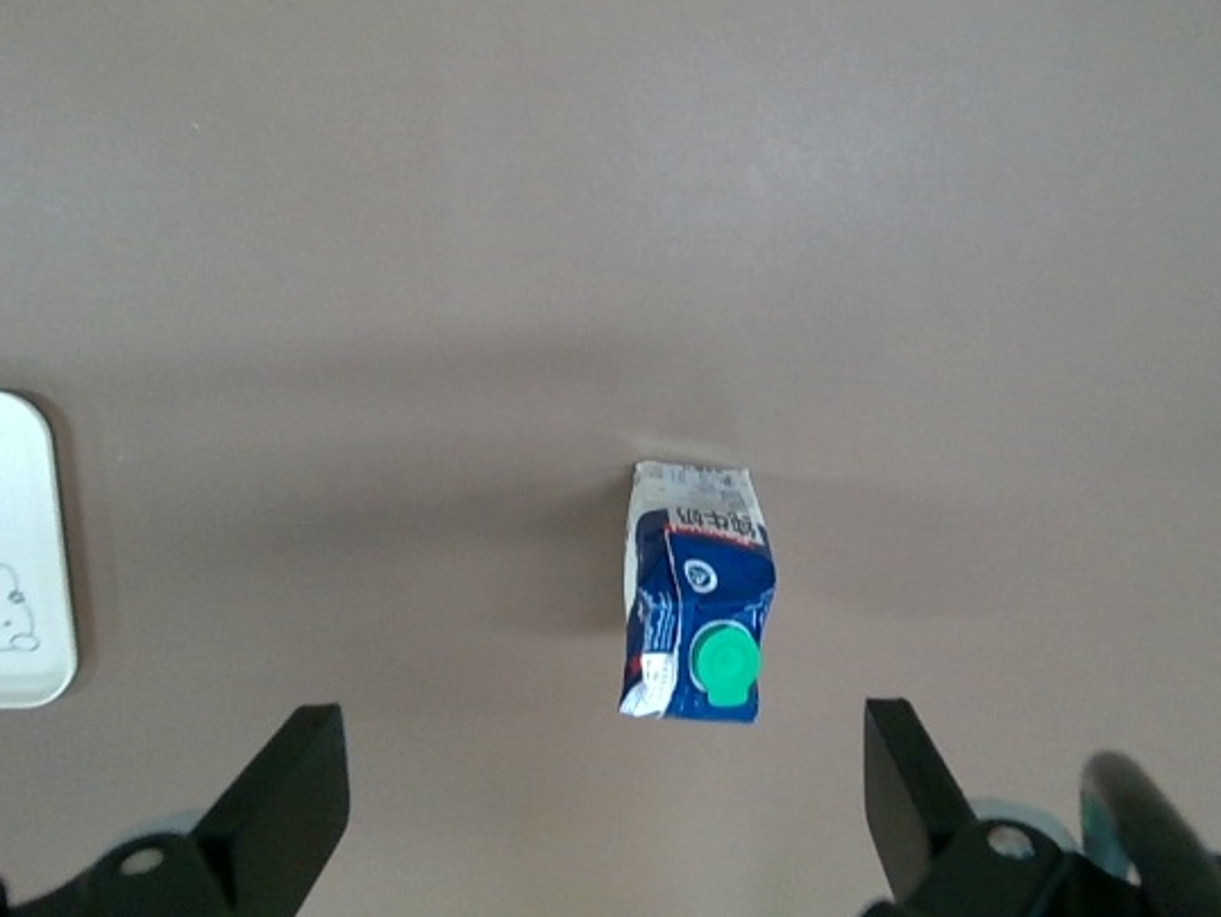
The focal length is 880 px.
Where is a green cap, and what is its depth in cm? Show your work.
Location: (727, 652)
Opposite edges: (727, 623), (727, 707)
Apparent span = 707 − 623 = 84 px
True span ≈ 3.8 cm
Distance from the camera = focal length × true span ÷ apparent span = 880 × 3.8 ÷ 84 = 39.8 cm
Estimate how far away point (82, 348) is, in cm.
56.7
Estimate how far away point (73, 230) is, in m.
0.555
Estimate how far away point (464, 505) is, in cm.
59.1
